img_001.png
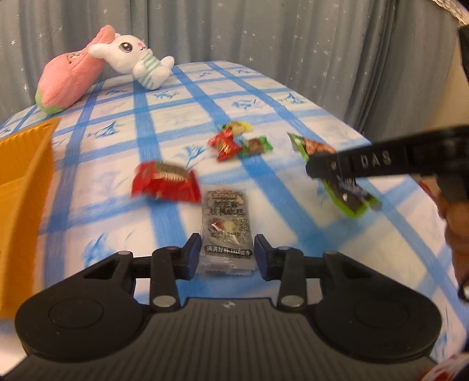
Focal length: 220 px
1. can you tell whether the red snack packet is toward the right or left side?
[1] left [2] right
1
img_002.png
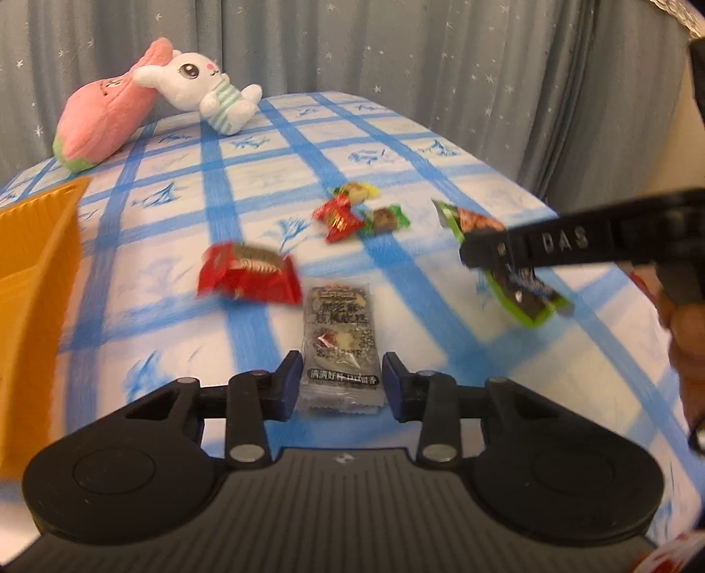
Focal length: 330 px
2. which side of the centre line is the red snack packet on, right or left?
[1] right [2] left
2
